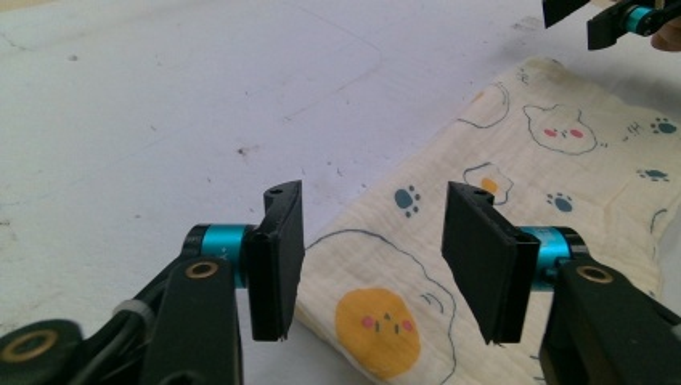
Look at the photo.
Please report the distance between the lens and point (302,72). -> approx. 26.8 cm
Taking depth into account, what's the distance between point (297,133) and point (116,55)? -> approx. 15.6 cm
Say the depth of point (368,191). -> approx. 18.7 cm
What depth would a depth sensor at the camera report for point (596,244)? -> approx. 19.3 cm
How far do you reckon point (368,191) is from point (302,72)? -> approx. 13.0 cm
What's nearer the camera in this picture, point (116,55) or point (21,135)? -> point (21,135)
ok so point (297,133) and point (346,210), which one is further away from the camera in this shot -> point (297,133)
